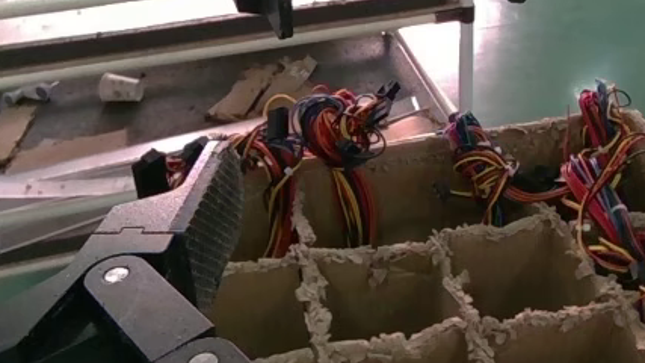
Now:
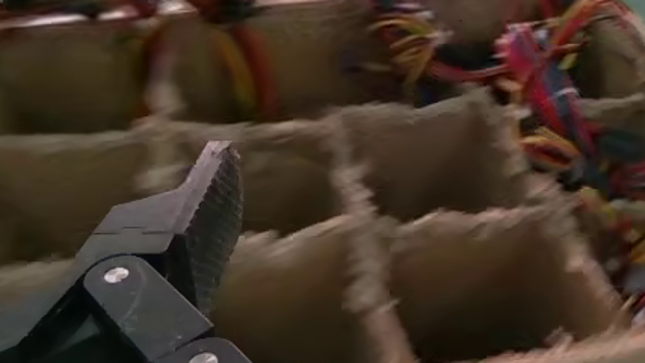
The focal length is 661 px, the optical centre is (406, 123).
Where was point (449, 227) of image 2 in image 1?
[538, 322]
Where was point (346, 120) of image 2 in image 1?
[446, 239]
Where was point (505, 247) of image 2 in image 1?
[582, 337]
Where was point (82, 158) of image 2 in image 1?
[250, 280]
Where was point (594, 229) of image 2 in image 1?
out of view
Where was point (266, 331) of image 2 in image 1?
out of view
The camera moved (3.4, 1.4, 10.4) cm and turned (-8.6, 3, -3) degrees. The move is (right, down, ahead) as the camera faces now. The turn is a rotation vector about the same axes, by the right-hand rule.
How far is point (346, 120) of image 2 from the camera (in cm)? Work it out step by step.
Same point in image 1: (446, 239)
Lens distortion: small
With the camera's turn undone = (446, 239) rotated by (8.6, -3, 3) degrees = (408, 140)
Parallax in x = 408 - 346 = 62 px
Pixels from centre = 408 - 406 = 2 px
Depth = (focal length × move right - pixels from centre × move ahead) / parallax = (661 × 3.4 - 2 × 10.4) / 62 = (2247.4 - 20.8) / 62 = 2226.6 / 62 = 35.9 cm
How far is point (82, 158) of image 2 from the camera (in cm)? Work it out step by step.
Same point in image 1: (250, 280)
Lens distortion: small
With the camera's turn undone = (250, 280) rotated by (8.6, -3, 3) degrees = (212, 170)
Parallax in x = 212 - 82 = 130 px
Pixels from centre = 212 - 406 = -194 px
Depth = (focal length × move right - pixels from centre × move ahead) / parallax = (661 × 3.4 - (-194) × 10.4) / 130 = (2247.4 - (-2017.6)) / 130 = 4265 / 130 = 32.8 cm
